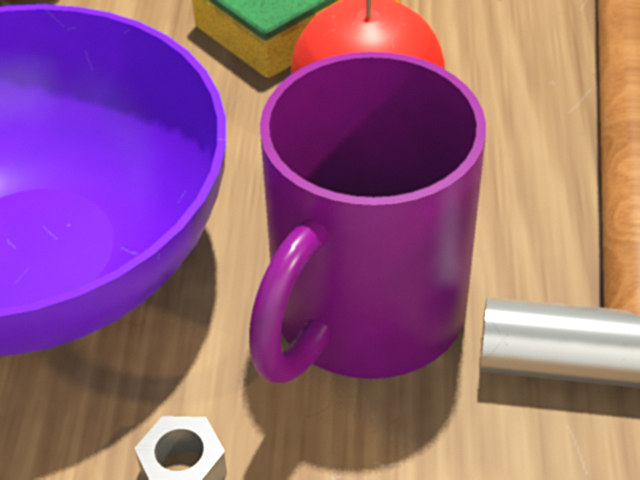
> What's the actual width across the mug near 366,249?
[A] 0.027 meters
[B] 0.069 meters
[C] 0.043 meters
B
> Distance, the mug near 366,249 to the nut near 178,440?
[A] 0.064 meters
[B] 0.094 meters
B
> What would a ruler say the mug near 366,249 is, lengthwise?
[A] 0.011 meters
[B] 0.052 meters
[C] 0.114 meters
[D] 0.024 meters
C
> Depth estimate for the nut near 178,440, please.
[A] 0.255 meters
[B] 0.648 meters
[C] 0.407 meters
C
